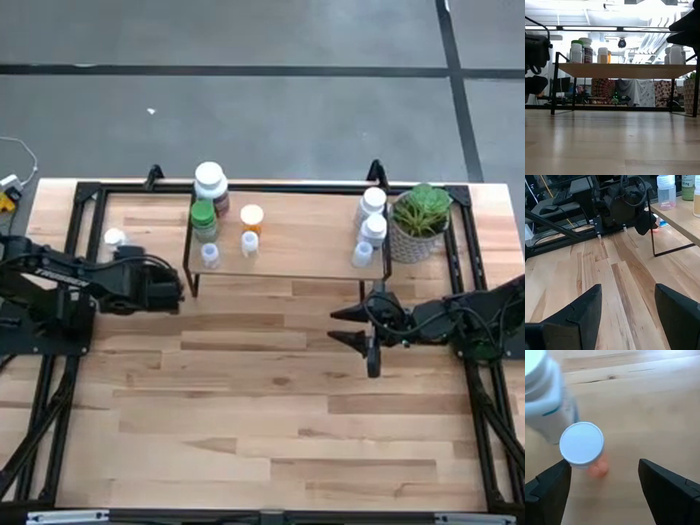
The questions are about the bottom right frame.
What two moves in the plane perpendicular to the gripper's axis would put the TCP in line with the bigger white bottle located at column 532, row 389? Answer in m. Left 0.049 m and up 0.051 m.
left/right distance from the fingertips to the small orange bottle located at column 583, row 447
Answer in m. Left 0.016 m.
i need the depth for the bigger white bottle located at column 532, row 389
Answer in m. Approximately 0.099 m.
what depth is the small orange bottle located at column 583, row 447 at
Answer in m. Approximately 0.089 m.
